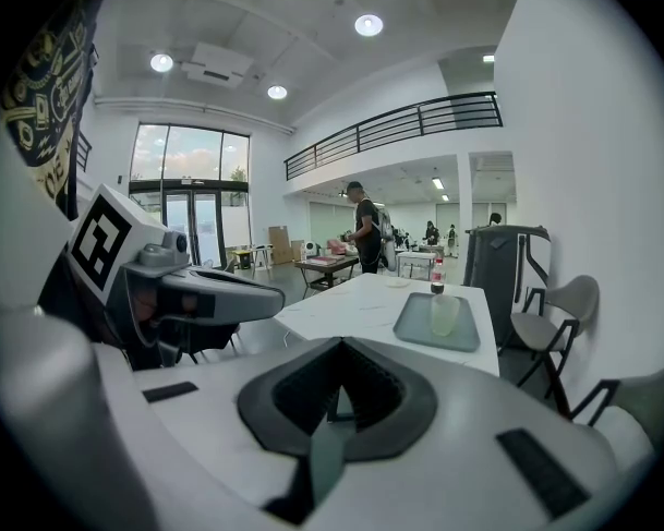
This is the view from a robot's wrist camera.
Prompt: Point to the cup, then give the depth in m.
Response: column 444, row 314, 0.38 metres

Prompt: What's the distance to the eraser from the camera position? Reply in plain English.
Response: I can't see the eraser here.

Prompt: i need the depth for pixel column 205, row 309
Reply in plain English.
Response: That's 0.11 metres.

